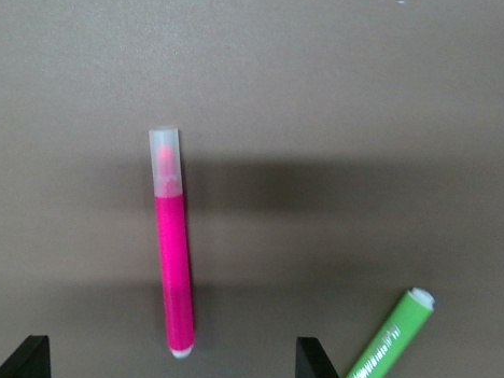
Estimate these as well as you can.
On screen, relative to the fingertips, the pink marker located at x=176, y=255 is higher.
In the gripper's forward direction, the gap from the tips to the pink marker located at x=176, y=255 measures 6.7 centimeters.
